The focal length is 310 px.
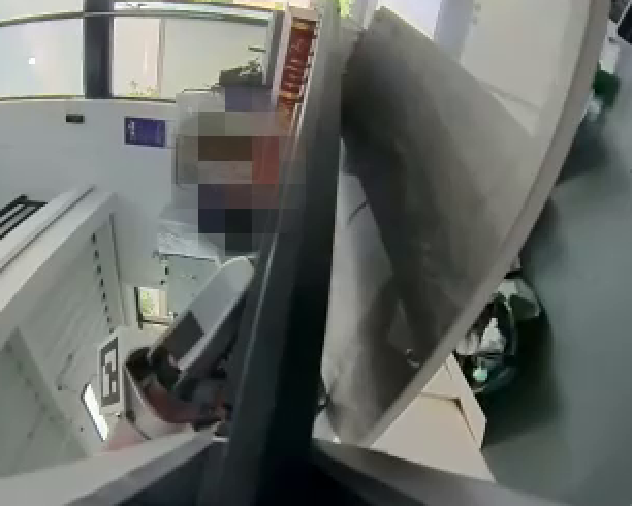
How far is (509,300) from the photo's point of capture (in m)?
0.699

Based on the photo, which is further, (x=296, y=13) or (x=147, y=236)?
(x=147, y=236)

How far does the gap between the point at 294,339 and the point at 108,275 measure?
14.157ft

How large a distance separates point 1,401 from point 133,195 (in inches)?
98.94

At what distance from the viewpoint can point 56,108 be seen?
8.186ft

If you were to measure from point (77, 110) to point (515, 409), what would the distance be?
401.0 cm

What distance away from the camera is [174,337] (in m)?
0.177

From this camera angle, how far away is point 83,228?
8.270 feet

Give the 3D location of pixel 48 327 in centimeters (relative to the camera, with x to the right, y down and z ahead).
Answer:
(-262.4, 71.4, 233.2)

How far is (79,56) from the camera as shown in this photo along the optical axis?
2.442 metres

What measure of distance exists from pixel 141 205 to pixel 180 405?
141.86 inches

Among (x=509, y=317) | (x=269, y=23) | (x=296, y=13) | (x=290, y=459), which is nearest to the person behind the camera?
(x=290, y=459)

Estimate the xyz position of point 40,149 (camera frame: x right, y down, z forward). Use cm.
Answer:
(-301.3, -126.4, 260.8)

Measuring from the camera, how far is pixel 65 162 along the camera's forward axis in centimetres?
275.7

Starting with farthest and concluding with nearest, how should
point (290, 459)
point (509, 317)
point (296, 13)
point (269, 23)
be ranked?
point (269, 23), point (509, 317), point (296, 13), point (290, 459)

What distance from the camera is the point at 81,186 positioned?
2.919 meters

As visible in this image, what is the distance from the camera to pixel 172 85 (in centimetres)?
287.3

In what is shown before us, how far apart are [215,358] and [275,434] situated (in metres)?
0.114

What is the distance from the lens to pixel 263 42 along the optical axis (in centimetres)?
284.1

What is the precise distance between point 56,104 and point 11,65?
86.8 cm

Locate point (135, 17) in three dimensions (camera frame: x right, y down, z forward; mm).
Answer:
(-1693, -2478, 2463)

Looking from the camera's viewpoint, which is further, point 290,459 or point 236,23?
point 236,23

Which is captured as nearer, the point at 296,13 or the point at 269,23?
the point at 296,13
